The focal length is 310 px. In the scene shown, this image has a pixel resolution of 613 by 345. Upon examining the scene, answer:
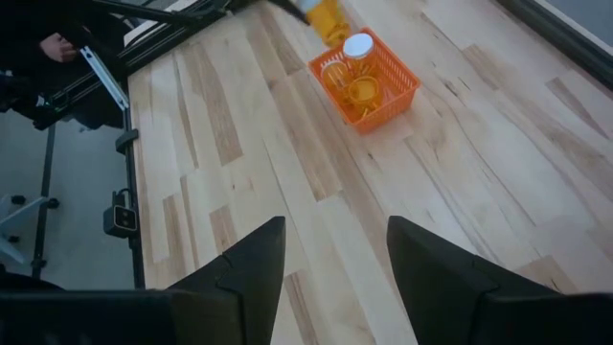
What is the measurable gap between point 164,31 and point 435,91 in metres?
0.659

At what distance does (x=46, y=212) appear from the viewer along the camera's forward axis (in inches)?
78.57

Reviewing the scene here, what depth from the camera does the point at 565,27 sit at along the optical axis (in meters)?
0.424

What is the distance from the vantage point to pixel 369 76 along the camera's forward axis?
1.642ft

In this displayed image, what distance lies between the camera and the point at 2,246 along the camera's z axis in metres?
1.802

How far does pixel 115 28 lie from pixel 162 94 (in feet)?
0.797

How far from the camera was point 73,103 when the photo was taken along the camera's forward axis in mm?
783

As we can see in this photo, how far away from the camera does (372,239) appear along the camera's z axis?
0.413m

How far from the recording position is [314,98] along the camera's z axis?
54.3 centimetres

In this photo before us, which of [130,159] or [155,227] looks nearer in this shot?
[155,227]

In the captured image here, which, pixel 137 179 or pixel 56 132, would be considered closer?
pixel 137 179

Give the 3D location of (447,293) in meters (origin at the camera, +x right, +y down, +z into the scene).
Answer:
(0.030, 0.026, 0.067)

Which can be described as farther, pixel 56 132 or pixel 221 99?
pixel 56 132

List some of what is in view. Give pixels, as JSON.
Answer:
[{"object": "basket", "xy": [391, 99]}]

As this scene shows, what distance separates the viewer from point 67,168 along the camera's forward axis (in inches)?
83.24

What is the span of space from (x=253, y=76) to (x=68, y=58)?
519 millimetres

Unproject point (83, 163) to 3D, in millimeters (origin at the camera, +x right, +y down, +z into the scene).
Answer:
(-1511, -75, 2072)

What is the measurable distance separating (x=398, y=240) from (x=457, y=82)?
447 mm
